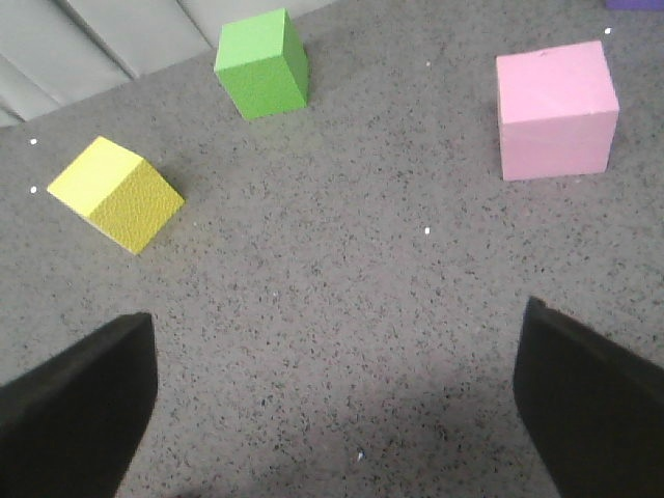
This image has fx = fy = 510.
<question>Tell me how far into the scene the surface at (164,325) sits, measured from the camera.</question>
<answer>Along the camera's viewing axis, the surface at (164,325) is 37 centimeters out.</answer>
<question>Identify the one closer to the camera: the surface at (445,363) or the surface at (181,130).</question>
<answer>Of the surface at (445,363) and the surface at (181,130), the lower depth value goes to the surface at (445,363).</answer>
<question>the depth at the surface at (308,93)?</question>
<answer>The scene depth at the surface at (308,93) is 46 centimeters.</answer>
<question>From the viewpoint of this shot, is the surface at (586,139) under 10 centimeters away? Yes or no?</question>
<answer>no</answer>
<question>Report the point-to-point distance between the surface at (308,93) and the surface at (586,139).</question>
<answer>As the crow flies, the surface at (308,93) to the surface at (586,139) is 24 centimeters.</answer>
